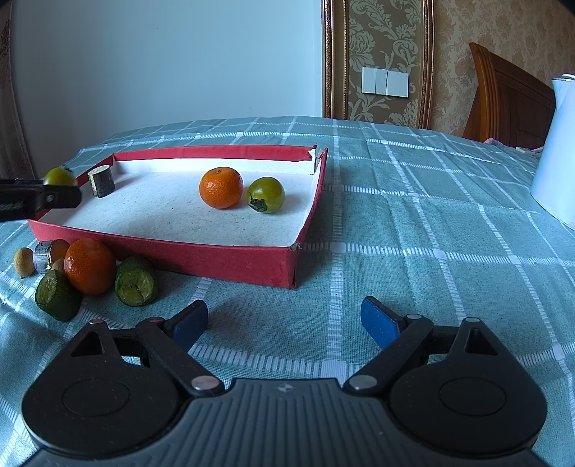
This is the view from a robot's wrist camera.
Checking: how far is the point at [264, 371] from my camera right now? Its depth is about 5 in.
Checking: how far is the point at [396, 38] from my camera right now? Its depth is about 25 in.
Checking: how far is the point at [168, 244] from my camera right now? Its depth is about 6 in.
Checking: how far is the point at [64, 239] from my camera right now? Its depth is about 7 in.
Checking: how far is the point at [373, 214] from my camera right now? Its depth is about 10 in.
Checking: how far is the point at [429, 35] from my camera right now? Its depth is about 24 in.
